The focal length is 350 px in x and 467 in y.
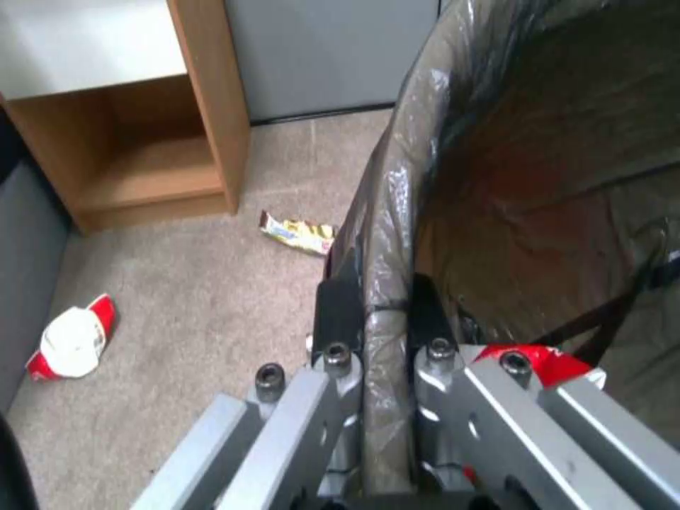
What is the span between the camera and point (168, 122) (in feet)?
3.58

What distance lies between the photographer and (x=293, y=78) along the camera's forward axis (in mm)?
1092

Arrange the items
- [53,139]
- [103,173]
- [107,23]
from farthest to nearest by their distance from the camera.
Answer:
1. [103,173]
2. [53,139]
3. [107,23]

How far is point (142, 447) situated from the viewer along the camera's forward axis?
1.986 ft

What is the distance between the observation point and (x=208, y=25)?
790 millimetres

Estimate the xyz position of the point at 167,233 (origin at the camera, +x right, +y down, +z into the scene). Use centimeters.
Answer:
(-44.9, -4.4, 91.3)

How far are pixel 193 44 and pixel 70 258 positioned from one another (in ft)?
1.66

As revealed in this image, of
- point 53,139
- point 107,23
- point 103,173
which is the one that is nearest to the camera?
point 107,23

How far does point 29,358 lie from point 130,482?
33.7 cm

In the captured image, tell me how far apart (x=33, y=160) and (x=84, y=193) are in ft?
0.49

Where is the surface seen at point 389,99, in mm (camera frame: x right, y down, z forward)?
(168, -383, 1138)

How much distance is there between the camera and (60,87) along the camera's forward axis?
28.82 inches

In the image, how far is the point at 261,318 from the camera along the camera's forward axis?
72.7 centimetres

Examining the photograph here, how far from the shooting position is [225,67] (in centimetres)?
89.9

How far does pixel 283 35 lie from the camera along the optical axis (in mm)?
1014

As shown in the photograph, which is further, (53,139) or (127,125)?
(127,125)

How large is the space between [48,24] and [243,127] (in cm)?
46.1

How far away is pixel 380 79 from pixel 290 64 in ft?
0.93

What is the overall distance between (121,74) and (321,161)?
0.50 metres

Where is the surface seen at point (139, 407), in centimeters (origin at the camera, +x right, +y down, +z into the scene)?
(-37.7, 21.7, 65.7)

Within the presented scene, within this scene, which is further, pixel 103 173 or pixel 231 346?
pixel 103 173

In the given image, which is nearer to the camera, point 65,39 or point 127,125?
point 65,39

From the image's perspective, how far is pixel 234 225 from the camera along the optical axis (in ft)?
2.97
